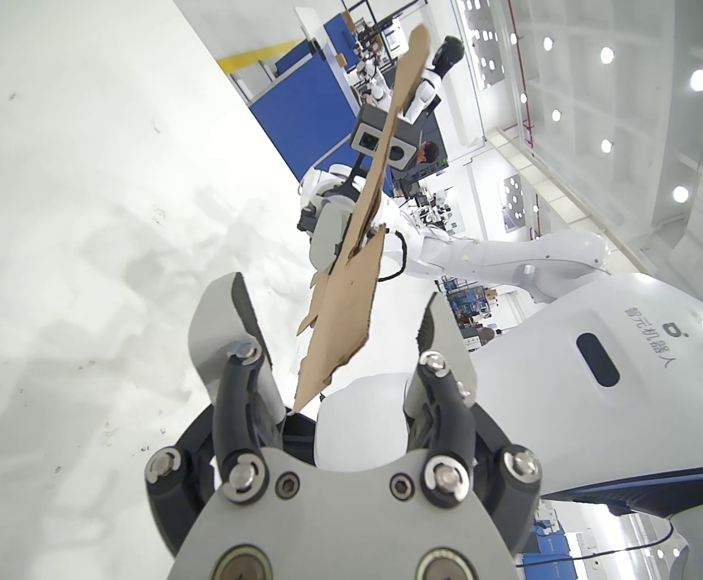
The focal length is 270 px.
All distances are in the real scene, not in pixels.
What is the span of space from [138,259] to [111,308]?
0.209 ft

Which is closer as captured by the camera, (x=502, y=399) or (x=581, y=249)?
(x=502, y=399)

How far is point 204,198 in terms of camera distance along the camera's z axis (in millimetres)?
396

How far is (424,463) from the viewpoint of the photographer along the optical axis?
62mm

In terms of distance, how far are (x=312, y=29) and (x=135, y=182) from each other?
216.5 centimetres

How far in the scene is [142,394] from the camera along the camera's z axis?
243 millimetres

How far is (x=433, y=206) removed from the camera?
5917 mm

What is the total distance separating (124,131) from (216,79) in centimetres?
29.7

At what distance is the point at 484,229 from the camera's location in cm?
609.9

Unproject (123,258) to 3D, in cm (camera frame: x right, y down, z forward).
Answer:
(-24.0, -3.3, 26.9)

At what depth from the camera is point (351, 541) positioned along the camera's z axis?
4.8 cm

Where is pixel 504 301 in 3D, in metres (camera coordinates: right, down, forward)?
(3.022, 0.222, 5.354)

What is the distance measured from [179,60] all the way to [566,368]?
74.9 cm

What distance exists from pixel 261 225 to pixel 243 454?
487 mm

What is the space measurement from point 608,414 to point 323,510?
36.6 centimetres

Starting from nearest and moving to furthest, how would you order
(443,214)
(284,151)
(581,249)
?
(581,249)
(284,151)
(443,214)

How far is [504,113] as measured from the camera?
19.591ft

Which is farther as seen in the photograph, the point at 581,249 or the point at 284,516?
the point at 581,249

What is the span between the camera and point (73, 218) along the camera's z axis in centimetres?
23.7

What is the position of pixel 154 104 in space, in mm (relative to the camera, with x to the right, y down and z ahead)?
(-279, -264, 360)

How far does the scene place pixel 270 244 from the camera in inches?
20.03

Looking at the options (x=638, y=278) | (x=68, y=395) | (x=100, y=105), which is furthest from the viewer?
(x=638, y=278)
